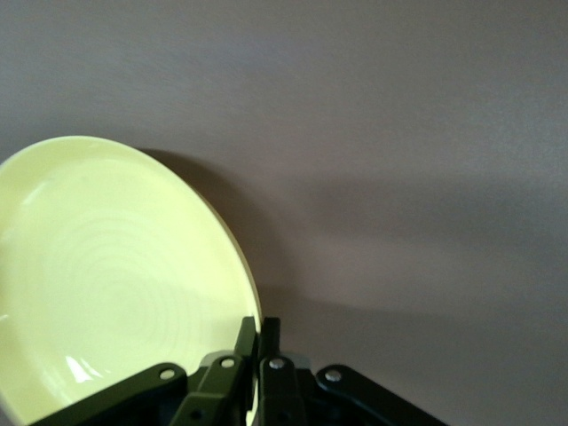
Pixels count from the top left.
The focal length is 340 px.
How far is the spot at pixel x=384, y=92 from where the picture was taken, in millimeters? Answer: 167 millimeters
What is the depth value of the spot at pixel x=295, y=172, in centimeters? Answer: 17.8 centimeters
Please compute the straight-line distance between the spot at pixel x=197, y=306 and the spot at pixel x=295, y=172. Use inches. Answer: 3.5 inches
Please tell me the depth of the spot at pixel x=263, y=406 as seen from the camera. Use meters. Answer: 0.091 meters
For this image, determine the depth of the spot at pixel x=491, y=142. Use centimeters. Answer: 16.5 centimeters
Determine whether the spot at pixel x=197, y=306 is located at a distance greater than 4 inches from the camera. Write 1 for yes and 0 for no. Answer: 1
